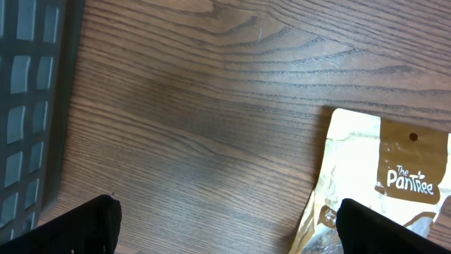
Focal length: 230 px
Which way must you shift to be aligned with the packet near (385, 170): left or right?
right
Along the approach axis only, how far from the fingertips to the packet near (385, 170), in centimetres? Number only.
8.5
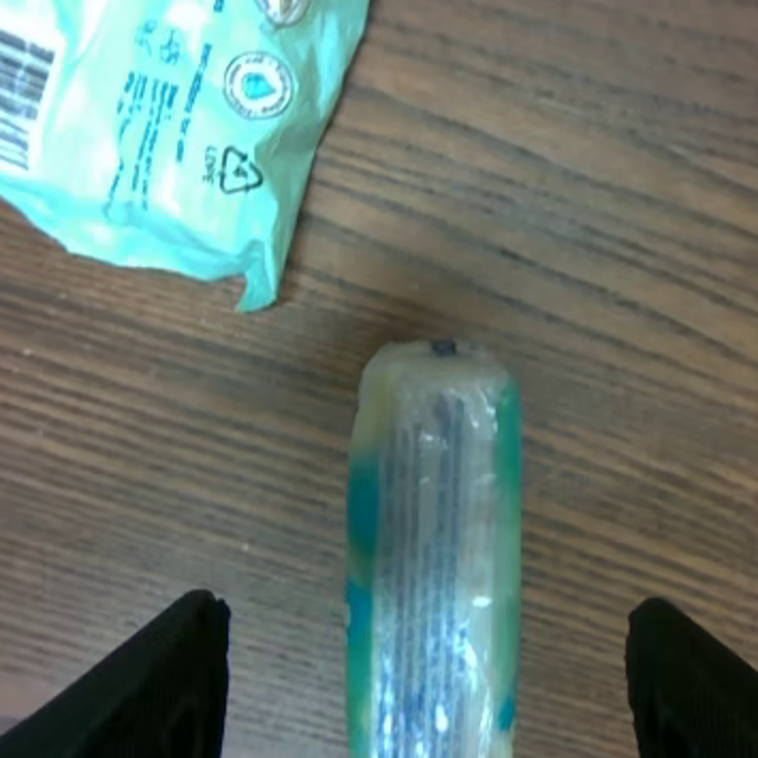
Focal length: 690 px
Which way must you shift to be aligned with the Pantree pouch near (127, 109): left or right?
left
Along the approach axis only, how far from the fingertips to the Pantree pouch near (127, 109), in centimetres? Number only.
6.7
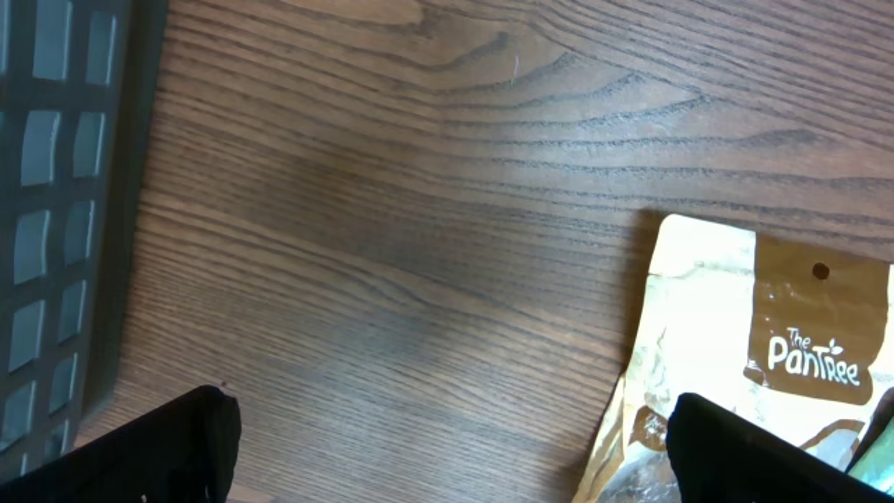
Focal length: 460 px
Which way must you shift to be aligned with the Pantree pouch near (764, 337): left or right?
right
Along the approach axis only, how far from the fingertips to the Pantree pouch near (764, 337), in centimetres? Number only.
8.7
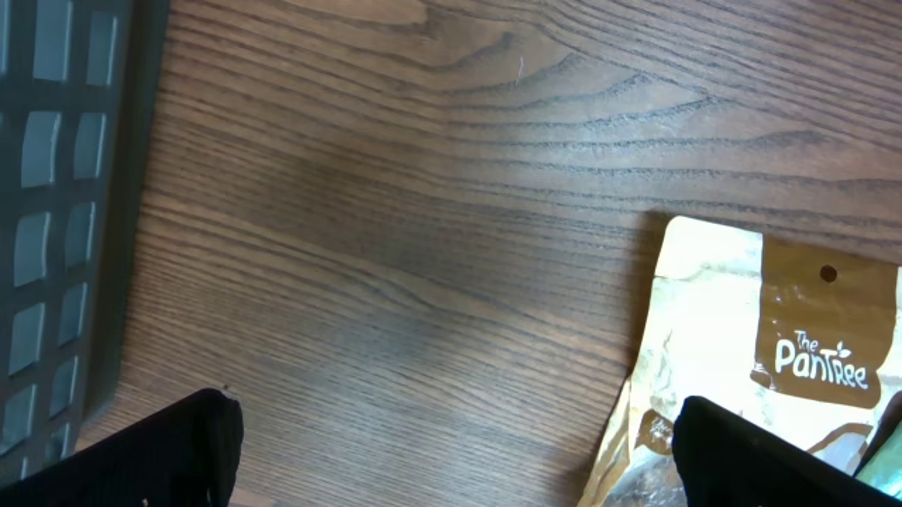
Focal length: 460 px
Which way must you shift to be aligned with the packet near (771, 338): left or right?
right
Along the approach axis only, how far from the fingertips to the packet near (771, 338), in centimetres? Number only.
8.5
